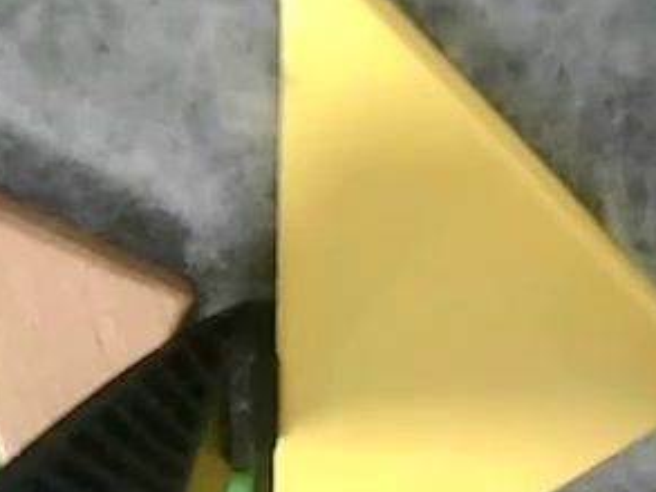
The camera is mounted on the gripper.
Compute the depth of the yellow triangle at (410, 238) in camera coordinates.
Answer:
0.103 meters
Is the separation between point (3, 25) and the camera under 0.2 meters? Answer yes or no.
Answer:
yes
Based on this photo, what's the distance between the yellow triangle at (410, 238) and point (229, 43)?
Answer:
0.027 meters
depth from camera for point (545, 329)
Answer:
0.108 meters
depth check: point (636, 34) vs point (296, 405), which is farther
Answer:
point (296, 405)
